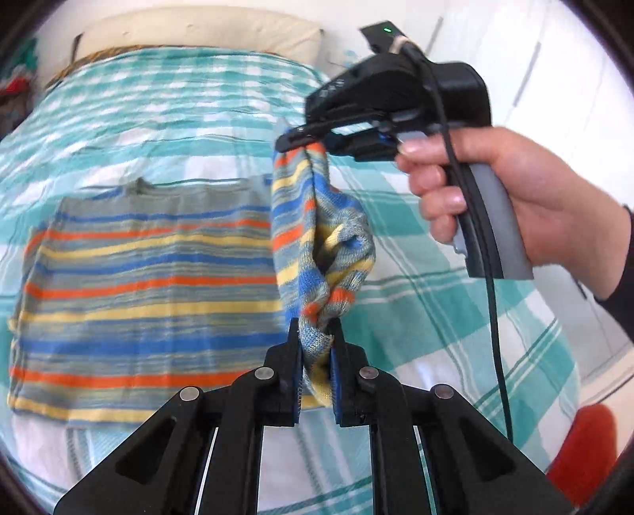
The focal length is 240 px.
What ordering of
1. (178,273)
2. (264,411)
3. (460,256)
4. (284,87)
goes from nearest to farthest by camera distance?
(264,411) → (178,273) → (460,256) → (284,87)

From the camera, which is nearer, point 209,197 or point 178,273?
point 178,273

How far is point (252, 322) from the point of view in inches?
7.17

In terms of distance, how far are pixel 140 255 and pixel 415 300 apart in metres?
0.29

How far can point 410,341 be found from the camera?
0.22 meters

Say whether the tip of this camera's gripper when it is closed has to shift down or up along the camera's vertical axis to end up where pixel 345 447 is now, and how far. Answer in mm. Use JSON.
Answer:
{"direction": "down", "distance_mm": 94}

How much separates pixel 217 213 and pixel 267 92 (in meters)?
0.86

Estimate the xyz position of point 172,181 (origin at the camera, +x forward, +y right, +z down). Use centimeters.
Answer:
(27.1, -18.7, -10.8)

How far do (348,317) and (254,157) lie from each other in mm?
298

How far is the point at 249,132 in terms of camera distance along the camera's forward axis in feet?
1.49

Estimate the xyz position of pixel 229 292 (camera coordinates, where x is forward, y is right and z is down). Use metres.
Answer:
(0.195, -0.071, 0.024)

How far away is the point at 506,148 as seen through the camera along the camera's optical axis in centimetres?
9.7

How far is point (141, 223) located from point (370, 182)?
0.37m

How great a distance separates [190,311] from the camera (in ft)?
0.56

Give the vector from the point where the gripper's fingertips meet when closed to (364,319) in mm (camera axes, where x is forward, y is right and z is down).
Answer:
(90, 47, 17)

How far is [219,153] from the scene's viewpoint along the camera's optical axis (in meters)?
0.35

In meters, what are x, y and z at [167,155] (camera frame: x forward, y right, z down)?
(0.313, -0.235, -0.172)

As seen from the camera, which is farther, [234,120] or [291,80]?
[291,80]

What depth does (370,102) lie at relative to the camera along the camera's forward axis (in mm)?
128

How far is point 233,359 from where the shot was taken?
15.7cm

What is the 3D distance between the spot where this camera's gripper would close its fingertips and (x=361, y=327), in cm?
9.6

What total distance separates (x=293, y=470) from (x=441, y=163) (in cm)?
22.0

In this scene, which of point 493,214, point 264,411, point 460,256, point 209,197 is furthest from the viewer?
point 460,256

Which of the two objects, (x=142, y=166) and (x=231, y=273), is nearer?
(x=231, y=273)

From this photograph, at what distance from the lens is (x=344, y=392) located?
2.85 inches

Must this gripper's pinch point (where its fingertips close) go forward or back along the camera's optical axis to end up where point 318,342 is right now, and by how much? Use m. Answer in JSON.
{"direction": "back", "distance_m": 0.027}

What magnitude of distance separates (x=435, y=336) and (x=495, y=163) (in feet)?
0.61
